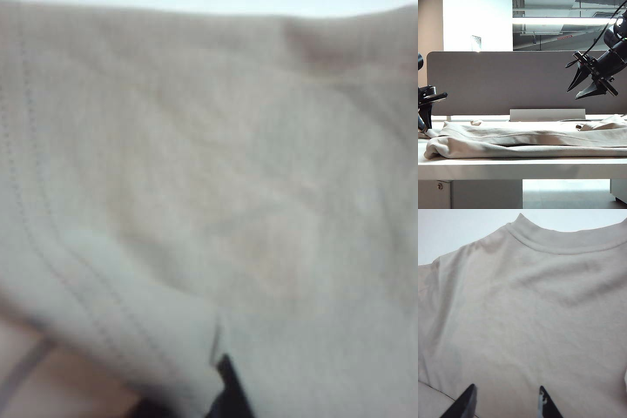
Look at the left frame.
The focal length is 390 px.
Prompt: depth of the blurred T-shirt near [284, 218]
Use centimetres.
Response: 12.3 centimeters.

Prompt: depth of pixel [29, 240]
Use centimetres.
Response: 10.7 centimeters.

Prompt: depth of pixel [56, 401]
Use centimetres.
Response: 10.8 centimeters.

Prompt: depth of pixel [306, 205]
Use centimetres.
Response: 12.5 centimeters.

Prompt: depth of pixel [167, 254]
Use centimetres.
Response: 11.6 centimeters.

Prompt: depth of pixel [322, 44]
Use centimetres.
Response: 12.1 centimeters.

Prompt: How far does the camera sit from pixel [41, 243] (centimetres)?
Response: 10.8 centimeters.

